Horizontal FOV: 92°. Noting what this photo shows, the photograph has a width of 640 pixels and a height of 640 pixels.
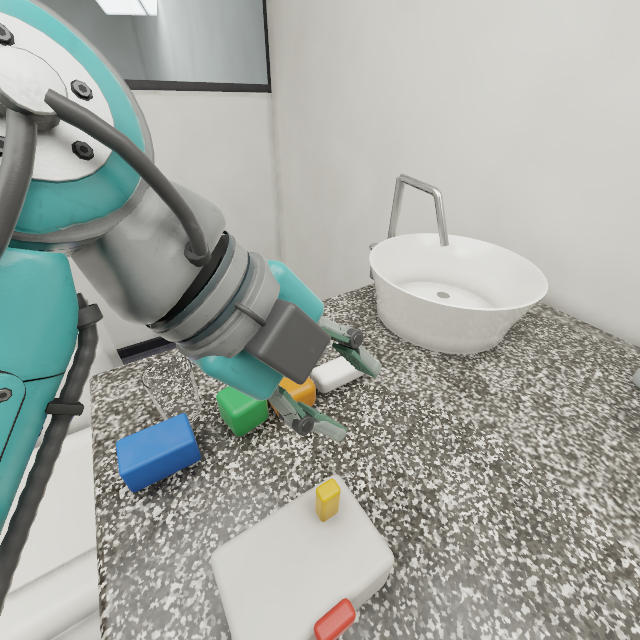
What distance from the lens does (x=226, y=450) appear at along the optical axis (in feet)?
1.480

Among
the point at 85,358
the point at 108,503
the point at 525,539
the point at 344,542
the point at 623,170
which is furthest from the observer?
the point at 623,170

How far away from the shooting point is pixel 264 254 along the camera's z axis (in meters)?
2.059

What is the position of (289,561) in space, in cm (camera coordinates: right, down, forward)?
(-2.8, 22.2, 28.4)

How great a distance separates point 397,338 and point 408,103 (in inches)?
30.06

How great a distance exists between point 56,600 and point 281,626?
0.631 metres

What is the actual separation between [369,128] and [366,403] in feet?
3.343

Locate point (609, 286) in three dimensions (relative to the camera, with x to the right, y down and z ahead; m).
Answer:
(0.628, -0.073, 0.669)

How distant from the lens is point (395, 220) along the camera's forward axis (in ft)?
2.515

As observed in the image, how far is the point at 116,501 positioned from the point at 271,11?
6.225 ft

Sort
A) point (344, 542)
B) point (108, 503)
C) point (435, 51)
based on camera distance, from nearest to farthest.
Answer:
point (344, 542) < point (108, 503) < point (435, 51)

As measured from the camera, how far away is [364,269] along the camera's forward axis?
4.541ft

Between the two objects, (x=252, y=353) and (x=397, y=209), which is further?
(x=397, y=209)

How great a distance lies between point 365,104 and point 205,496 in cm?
124.6

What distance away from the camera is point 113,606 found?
0.313 m

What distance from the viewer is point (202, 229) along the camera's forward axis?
132mm

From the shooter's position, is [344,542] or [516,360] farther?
[516,360]

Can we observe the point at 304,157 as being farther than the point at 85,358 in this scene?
Yes

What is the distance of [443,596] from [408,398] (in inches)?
10.33

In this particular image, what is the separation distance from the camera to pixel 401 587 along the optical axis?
32.9 cm

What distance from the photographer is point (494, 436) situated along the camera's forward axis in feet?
1.566

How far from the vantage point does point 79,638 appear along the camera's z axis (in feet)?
1.965

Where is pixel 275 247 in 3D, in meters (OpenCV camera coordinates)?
(-0.299, -0.488, 2.076)
